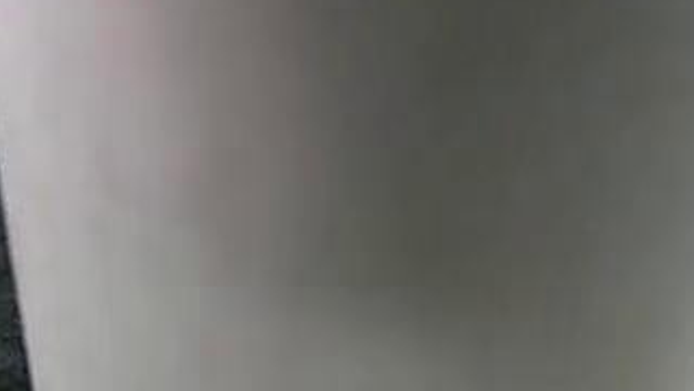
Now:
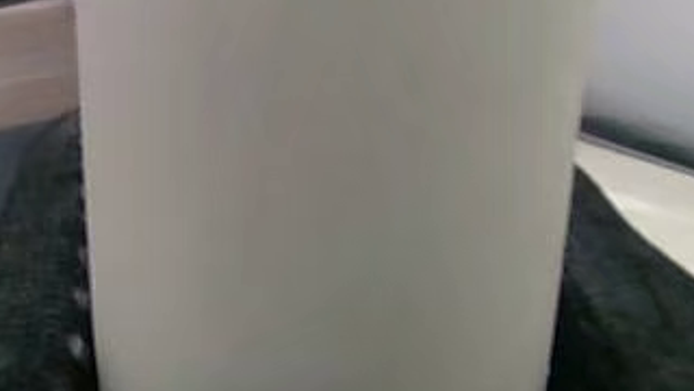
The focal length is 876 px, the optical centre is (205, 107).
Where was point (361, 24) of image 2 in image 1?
out of view
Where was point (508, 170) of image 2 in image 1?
out of view
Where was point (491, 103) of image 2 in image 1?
out of view
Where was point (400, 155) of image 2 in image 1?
out of view
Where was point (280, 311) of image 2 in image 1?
out of view
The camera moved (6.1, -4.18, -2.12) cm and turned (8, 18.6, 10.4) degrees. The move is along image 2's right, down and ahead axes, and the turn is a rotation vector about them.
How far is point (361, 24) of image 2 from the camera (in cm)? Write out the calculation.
Match in image 1: out of view, so can't triangulate
Depth ≈ 5.3 cm
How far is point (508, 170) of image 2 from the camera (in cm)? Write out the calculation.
Match in image 1: out of view, so can't triangulate
Depth ≈ 5.5 cm
